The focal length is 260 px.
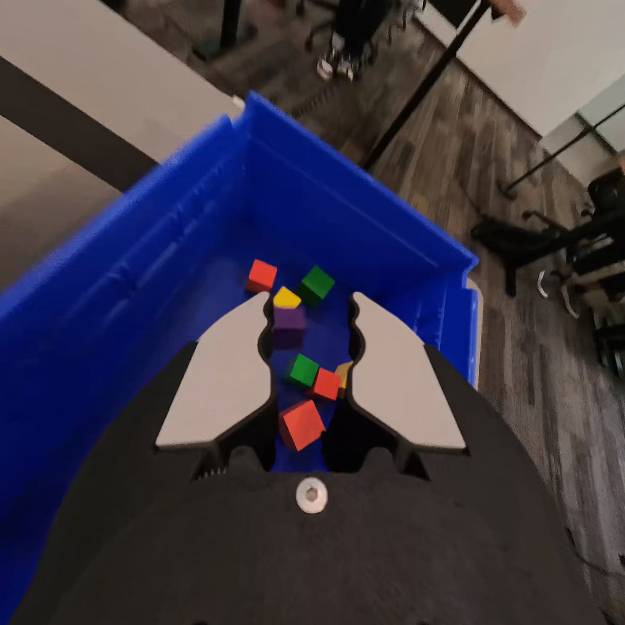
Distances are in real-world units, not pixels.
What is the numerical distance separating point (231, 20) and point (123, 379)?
1998 mm

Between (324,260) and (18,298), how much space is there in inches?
8.53

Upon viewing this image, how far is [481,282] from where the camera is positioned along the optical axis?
5.646 feet

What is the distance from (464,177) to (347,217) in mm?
2512

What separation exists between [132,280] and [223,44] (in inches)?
77.11

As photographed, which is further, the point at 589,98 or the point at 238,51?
the point at 589,98

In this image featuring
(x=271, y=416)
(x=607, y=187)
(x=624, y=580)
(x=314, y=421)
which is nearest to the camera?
(x=271, y=416)

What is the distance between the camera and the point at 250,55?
1.54 metres

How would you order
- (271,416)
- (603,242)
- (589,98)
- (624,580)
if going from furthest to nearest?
1. (589,98)
2. (603,242)
3. (624,580)
4. (271,416)

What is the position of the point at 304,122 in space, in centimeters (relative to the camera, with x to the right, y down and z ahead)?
(-4.7, -111.1, 153.2)

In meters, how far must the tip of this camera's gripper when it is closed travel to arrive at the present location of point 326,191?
0.11

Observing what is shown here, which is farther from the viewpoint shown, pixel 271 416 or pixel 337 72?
pixel 337 72

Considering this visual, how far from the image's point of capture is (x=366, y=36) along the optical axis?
1.65 metres

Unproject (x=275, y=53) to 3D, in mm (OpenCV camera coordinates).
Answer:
(-234, -1630, 1648)

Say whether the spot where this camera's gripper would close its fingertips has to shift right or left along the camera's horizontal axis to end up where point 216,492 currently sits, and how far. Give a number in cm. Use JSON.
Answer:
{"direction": "left", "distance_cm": 1.8}

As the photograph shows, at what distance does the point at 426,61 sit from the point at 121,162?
12.422ft

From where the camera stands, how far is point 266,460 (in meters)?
0.18

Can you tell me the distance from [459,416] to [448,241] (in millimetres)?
178

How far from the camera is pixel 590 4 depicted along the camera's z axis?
2.43 meters

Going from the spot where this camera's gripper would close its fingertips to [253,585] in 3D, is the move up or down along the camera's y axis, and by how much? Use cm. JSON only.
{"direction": "down", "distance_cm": 4.9}

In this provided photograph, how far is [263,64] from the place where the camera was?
155.6 centimetres

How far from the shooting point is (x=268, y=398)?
0.07m

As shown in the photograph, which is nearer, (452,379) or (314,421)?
(452,379)

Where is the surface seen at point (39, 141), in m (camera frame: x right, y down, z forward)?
(-0.214, -0.134, 0.206)

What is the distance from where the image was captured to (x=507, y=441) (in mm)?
63

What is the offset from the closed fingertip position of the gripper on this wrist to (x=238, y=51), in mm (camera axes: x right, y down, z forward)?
(-425, -1484, 1355)

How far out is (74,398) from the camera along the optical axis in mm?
144
